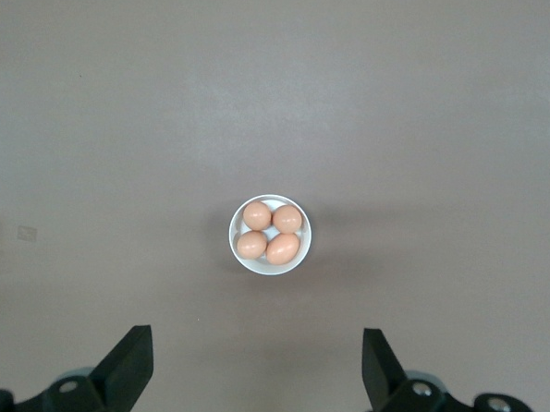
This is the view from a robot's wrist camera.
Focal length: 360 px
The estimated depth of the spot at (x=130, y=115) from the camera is 0.545 meters.
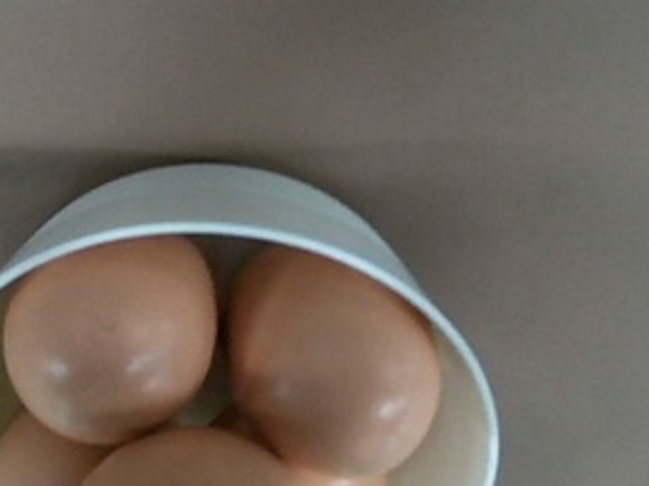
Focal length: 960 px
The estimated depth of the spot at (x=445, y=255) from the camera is 0.223 meters.
